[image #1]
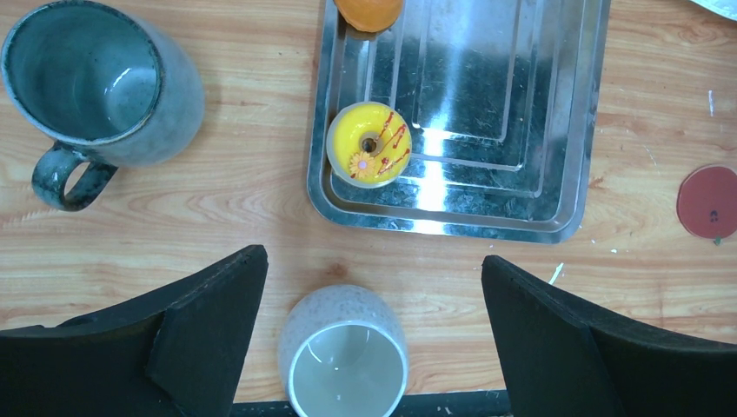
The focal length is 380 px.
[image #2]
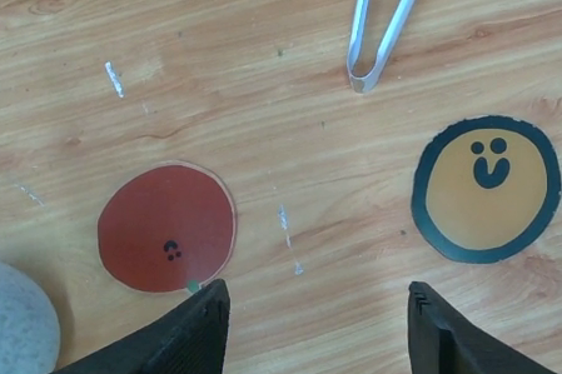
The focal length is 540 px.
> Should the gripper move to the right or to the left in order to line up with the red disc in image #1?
right
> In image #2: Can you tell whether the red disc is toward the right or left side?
left
